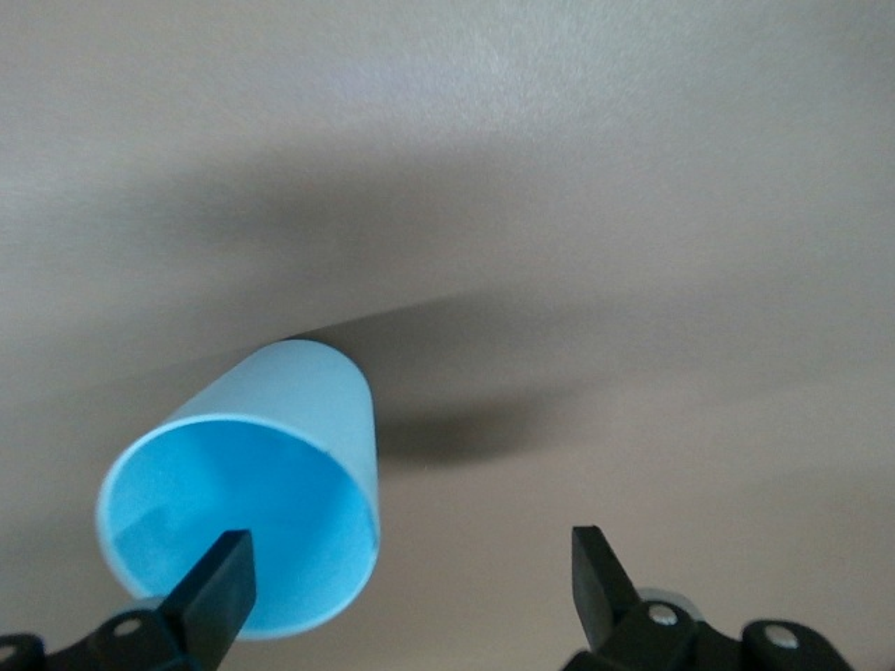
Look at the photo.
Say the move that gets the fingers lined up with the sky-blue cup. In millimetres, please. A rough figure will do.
Left by 62 millimeters / up by 6 millimeters.
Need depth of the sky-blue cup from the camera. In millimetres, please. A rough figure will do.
About 218 millimeters.
